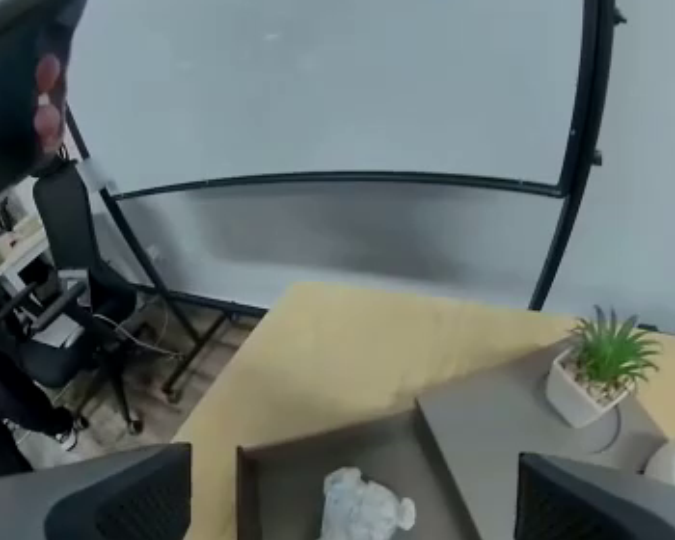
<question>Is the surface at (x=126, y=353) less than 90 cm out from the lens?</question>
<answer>No</answer>
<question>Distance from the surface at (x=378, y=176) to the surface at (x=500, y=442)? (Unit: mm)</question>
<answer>438</answer>
